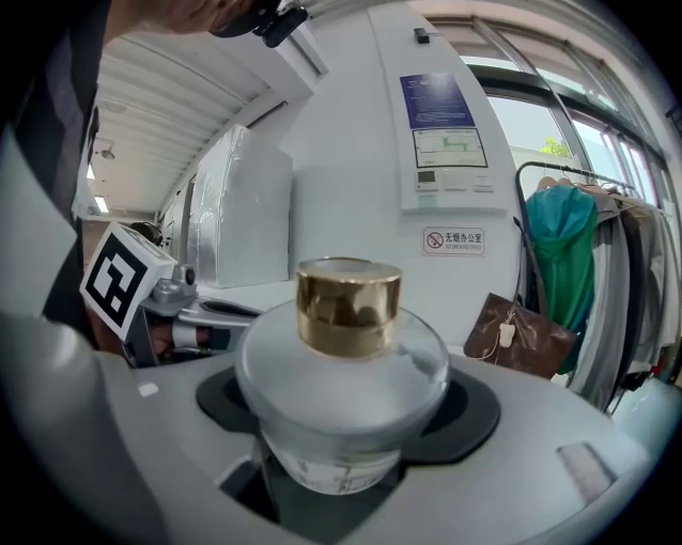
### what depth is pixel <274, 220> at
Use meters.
0.689 m

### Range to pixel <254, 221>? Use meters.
0.596 m

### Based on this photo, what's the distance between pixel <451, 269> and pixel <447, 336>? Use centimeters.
26.5 cm

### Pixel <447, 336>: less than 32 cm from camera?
no

